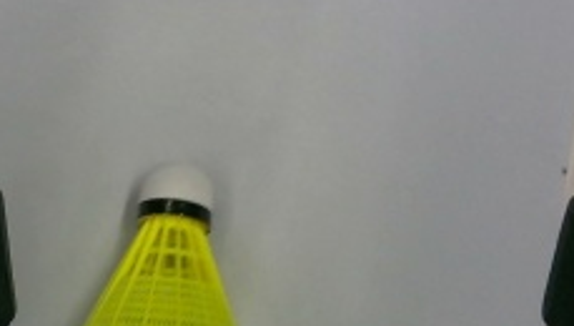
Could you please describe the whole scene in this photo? A shuttlecock lies on a plain, pale grey surface, with its skirt running out of the bottom of the picture. Dark gripper fingers are partly visible at the left and right edges. The rest of the surface is almost entirely empty.
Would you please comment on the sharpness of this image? The image is somewhat soft and grainy, with fine details slightly blurred.
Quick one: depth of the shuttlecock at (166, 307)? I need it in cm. 15.8
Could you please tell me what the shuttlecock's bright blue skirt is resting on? The skirt is yellow, on a grey surface.
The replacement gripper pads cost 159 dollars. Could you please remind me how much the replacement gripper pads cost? The replacement gripper pads cost 159 dollars.
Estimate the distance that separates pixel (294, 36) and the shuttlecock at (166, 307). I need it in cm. 12.3
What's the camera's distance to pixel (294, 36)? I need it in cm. 22.6
